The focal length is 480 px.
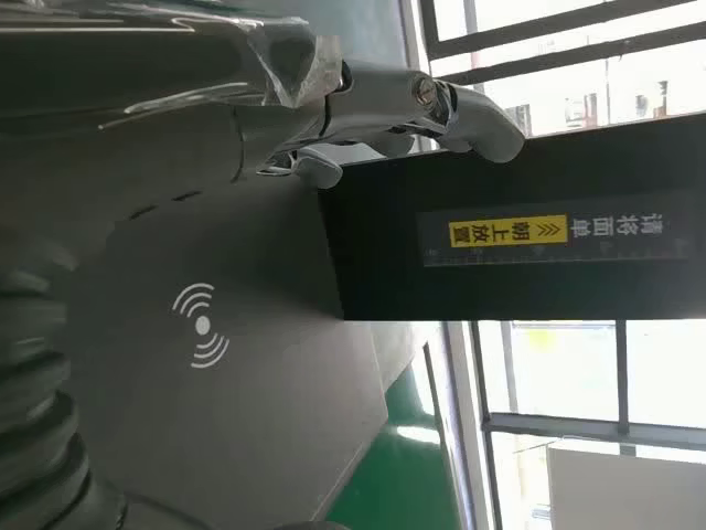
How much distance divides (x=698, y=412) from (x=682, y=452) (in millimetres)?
264

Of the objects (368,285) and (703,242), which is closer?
(703,242)

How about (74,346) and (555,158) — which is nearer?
(74,346)

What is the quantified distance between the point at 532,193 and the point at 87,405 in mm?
313

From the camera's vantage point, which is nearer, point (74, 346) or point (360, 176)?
point (74, 346)

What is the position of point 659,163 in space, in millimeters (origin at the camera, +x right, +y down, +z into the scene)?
(211, -70, 308)

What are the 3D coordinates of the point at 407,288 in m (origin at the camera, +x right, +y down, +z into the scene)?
(0.050, 0.022, 0.429)

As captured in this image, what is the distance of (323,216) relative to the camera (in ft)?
1.464

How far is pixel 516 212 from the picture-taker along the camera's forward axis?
1.197 ft

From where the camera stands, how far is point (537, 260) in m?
0.368

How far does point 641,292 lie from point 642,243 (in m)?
0.038

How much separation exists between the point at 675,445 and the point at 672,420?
0.150 m

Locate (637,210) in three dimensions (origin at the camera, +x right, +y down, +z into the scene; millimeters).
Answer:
(204, -39, 322)

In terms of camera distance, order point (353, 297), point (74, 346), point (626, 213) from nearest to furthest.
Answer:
point (74, 346) → point (626, 213) → point (353, 297)

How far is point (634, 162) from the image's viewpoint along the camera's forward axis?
31.5cm

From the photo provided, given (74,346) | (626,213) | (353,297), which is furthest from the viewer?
(353,297)

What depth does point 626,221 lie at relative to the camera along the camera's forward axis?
32.8 centimetres

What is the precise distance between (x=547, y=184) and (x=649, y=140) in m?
0.073

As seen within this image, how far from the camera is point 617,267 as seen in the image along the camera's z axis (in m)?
0.340

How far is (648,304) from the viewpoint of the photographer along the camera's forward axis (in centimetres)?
33.6

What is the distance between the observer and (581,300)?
1.185 feet

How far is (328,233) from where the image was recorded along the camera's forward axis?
0.449 metres

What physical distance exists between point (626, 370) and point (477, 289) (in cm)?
301.0
